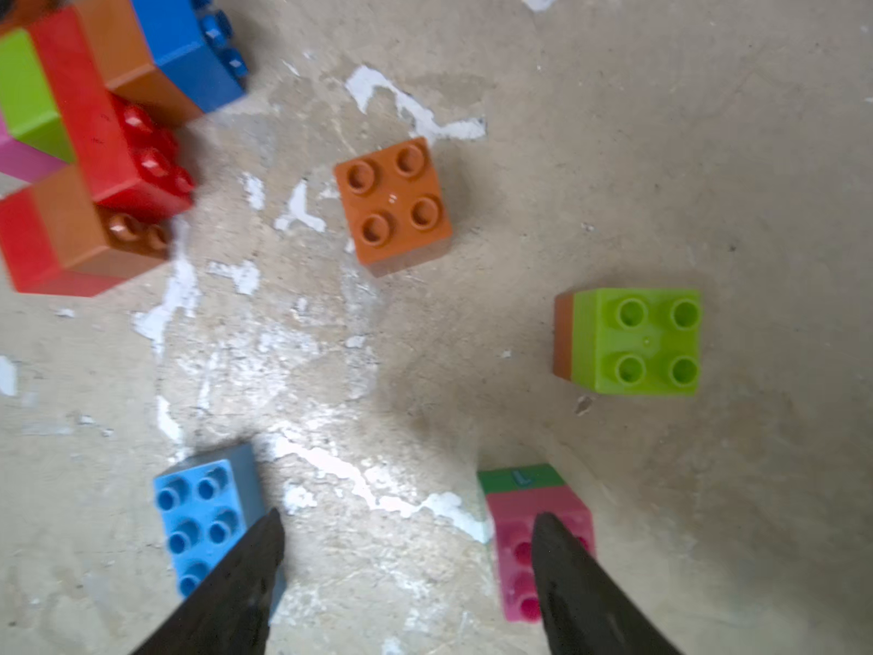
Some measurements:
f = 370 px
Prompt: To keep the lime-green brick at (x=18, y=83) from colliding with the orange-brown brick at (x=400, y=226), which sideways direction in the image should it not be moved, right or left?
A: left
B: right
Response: B: right

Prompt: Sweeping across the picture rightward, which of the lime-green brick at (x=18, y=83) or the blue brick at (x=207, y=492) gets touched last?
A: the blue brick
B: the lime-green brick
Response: A: the blue brick

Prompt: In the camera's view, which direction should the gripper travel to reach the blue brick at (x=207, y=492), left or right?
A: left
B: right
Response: A: left

